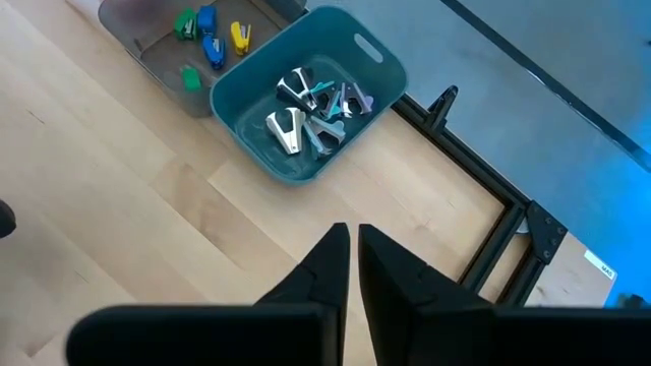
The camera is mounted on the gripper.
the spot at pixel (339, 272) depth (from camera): 2.8 inches
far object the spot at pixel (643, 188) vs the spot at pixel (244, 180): the spot at pixel (643, 188)
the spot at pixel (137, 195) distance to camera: 14.7 inches
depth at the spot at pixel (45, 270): 13.4 inches
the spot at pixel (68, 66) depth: 15.6 inches
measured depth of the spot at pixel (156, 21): 16.1 inches
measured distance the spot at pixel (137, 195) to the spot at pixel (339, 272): 14.6 inches
